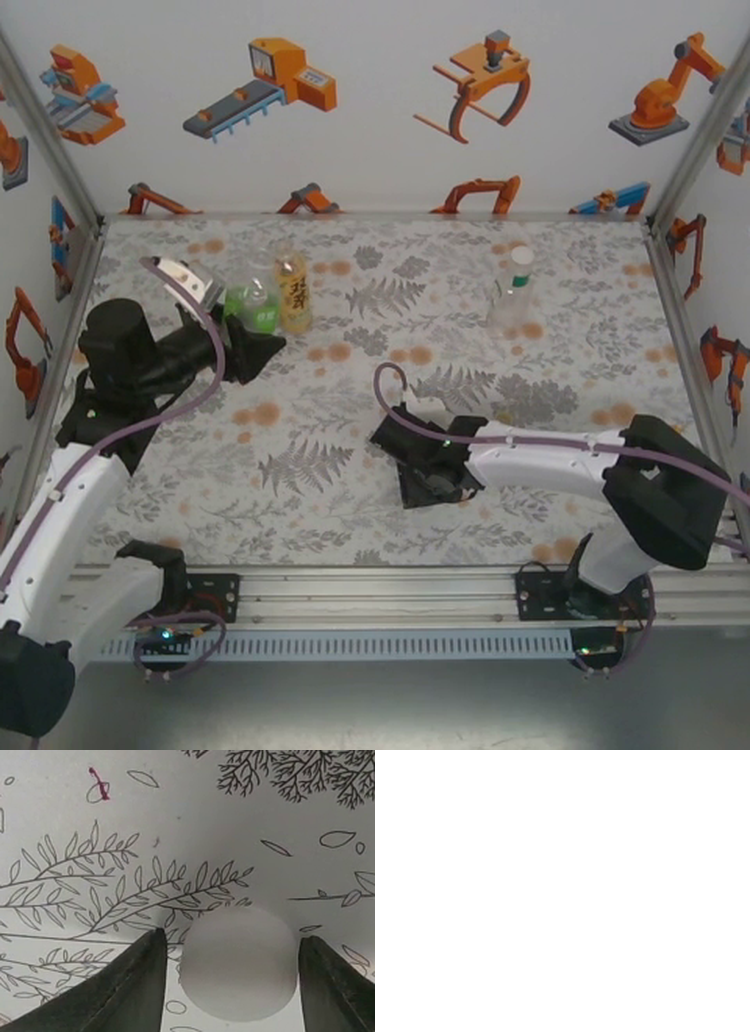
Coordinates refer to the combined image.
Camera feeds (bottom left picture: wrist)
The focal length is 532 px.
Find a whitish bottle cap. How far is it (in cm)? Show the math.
Pixel: (238, 963)
Edges: (239, 906), (239, 1022)
Span in pixels = 1022 - 906 = 116 px
Real span ≈ 3.3 cm
Distance from the camera = focal length · real span / span in pixels = 532 · 3.3 / 116 = 15.1 cm
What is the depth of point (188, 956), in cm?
14.5
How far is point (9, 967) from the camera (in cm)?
16.2
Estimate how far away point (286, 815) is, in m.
0.129
